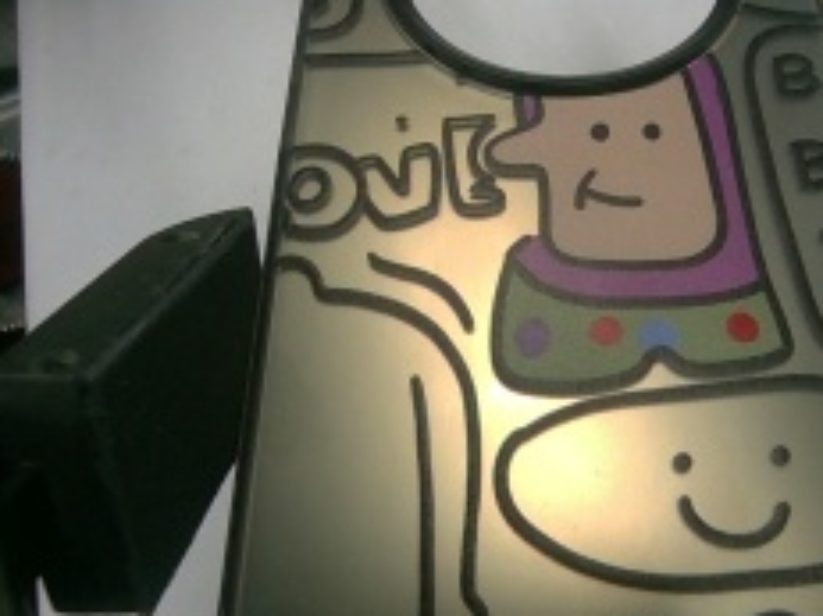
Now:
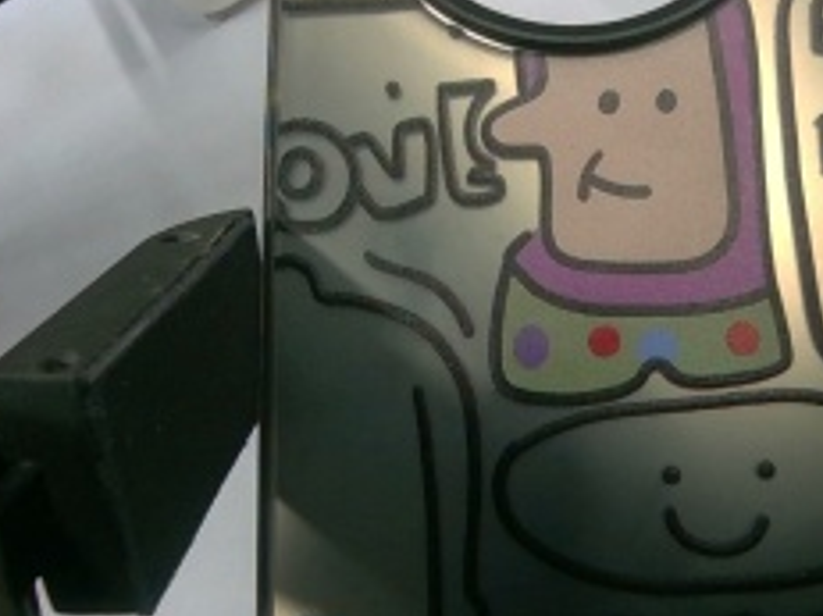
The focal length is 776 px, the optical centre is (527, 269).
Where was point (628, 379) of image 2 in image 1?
moved
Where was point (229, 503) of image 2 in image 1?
hidden
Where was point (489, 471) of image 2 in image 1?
moved
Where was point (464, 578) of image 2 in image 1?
moved
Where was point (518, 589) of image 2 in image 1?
moved
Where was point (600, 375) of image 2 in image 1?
moved
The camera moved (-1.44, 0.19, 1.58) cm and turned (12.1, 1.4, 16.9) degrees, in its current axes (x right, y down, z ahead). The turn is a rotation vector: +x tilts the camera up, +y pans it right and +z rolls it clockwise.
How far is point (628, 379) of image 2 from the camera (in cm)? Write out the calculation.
Same point in image 1: it moved, so can't triangulate
Depth ≈ 9.1 cm
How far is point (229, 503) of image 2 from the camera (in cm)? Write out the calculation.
Same point in image 1: hidden, so can't triangulate
Depth ≈ 18.7 cm
